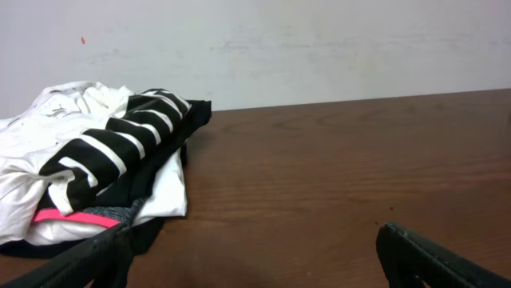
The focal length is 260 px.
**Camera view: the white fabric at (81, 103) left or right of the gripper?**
Left.

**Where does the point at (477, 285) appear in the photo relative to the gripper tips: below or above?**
Below.

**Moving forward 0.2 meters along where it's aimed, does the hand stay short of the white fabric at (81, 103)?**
Yes.

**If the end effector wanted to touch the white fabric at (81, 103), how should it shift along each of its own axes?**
Left 0.224 meters, then down 0.025 meters, then forward 0.244 meters.

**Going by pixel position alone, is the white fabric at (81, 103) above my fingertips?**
Yes.

